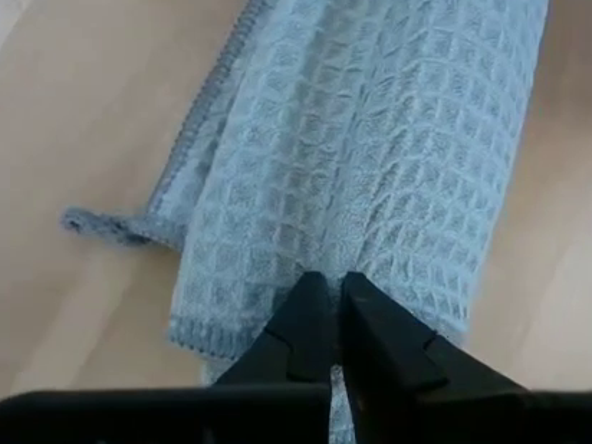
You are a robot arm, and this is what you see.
- the spot at pixel (542, 322) camera distance: 162 mm
- nearer to lens (the spot at pixel (542, 111) / the spot at pixel (355, 82)): the spot at pixel (355, 82)
- distance from camera to the spot at pixel (401, 348): 70 mm
- estimated depth of the spot at pixel (505, 144): 116 mm
- the spot at pixel (385, 187) camera range: 111 mm
